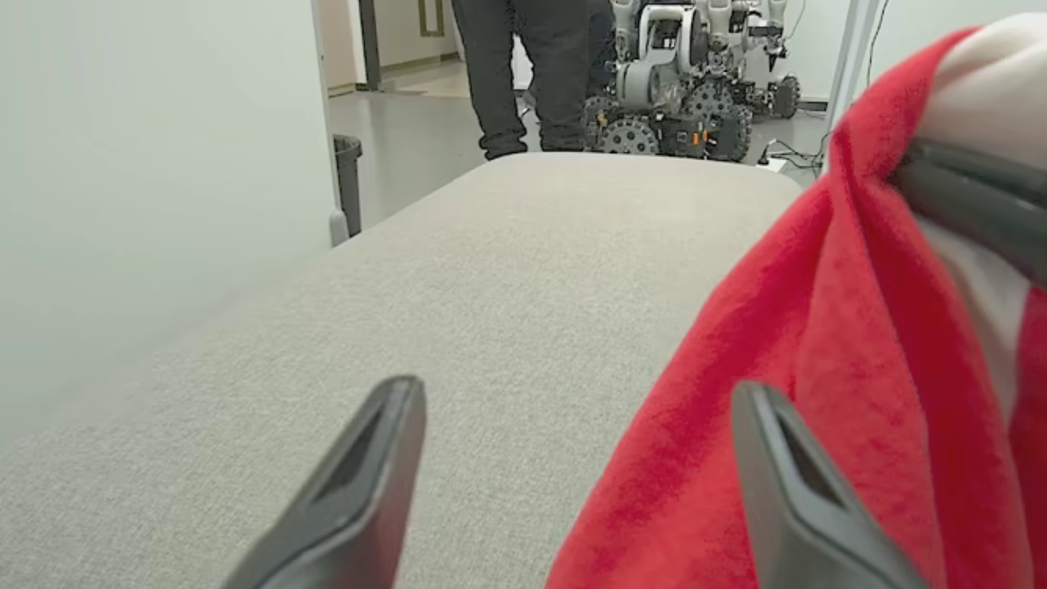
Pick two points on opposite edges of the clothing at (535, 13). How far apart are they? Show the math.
Real size ≈ 33.6 cm
Edge pixels: (458, 26), (587, 5)
Apparent size = √((587 − 458)² + (26 − 5)²) = 131 px
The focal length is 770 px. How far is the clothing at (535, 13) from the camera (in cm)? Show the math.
Depth = focal length × real size ÷ apparent size = 770 × 33.6 ÷ 131 = 197.5 cm
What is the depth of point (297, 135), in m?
1.26
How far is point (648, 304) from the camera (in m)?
0.63
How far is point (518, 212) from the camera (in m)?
0.85
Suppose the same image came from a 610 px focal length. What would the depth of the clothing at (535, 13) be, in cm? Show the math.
Depth = focal length × real size ÷ apparent size = 610 × 33.6 ÷ 131 = 156.5 cm
